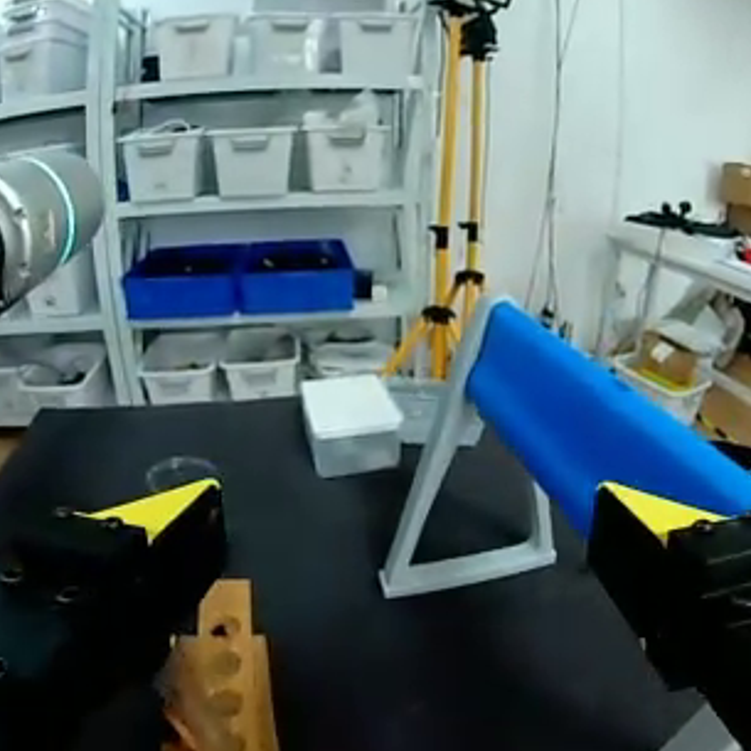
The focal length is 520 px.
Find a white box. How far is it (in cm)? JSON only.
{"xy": [348, 414], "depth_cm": 59.2}
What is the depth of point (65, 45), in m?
1.445
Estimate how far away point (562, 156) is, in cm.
255.3
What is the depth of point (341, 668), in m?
0.328
